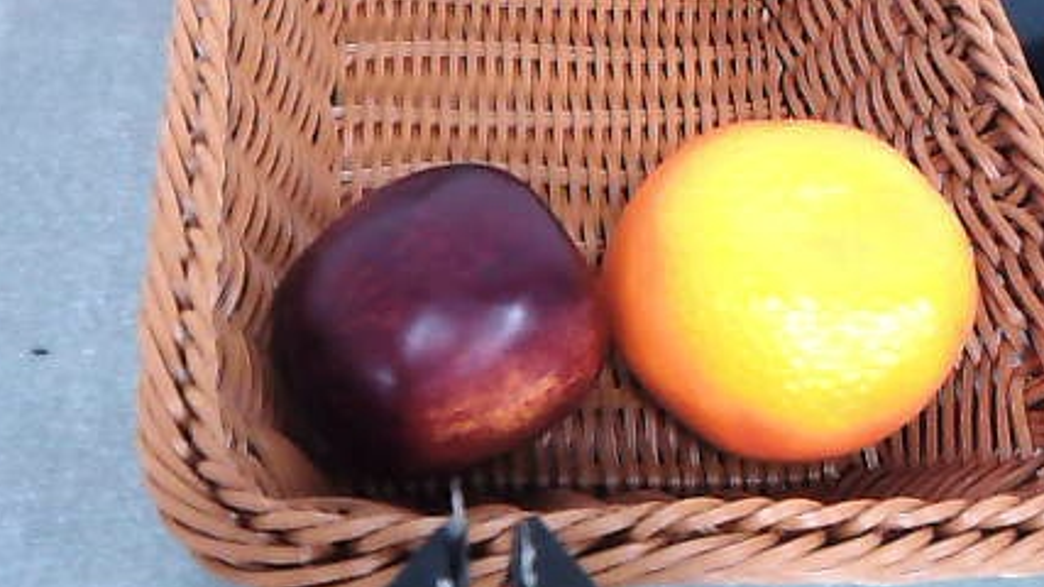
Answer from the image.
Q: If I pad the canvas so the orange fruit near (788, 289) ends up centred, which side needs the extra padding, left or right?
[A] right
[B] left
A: A
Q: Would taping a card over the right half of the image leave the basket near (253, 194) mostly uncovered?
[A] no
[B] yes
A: B
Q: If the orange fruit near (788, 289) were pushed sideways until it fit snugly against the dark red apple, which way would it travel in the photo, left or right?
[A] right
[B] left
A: B
